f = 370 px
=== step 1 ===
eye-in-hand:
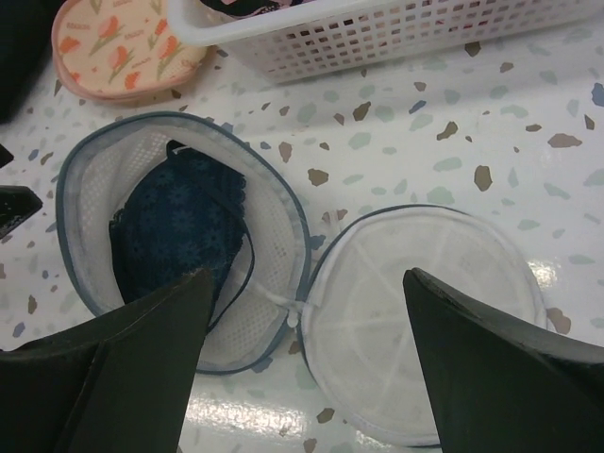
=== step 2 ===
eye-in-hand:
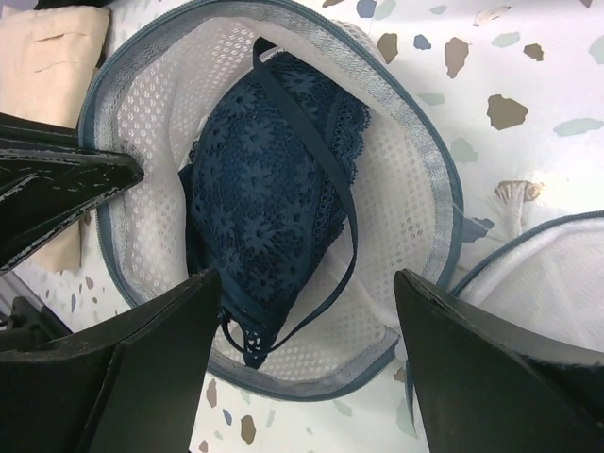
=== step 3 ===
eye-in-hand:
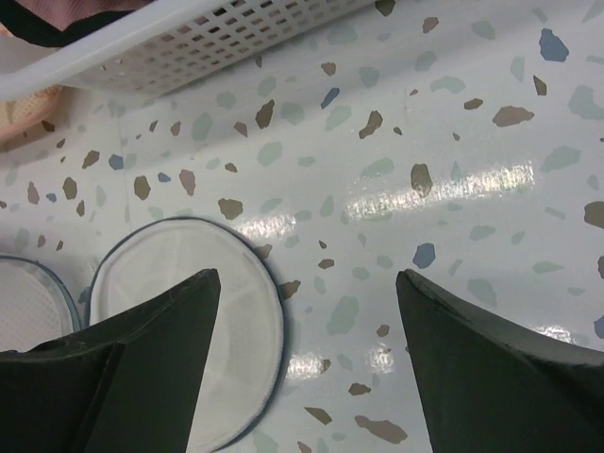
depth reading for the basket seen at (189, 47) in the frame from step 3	8 inches.
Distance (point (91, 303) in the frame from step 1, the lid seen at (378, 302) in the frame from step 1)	7 inches.
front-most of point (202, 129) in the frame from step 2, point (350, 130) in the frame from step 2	Point (350, 130) in the frame from step 2.
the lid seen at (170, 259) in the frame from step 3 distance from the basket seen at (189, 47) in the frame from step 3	6 inches.
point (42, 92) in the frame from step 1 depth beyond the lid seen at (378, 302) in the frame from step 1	7 inches.
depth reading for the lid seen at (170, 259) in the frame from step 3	11 inches.
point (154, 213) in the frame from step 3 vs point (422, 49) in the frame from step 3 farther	Point (154, 213) in the frame from step 3.
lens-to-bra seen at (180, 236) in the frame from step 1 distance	10 inches.
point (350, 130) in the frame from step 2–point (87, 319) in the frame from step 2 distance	15 inches.
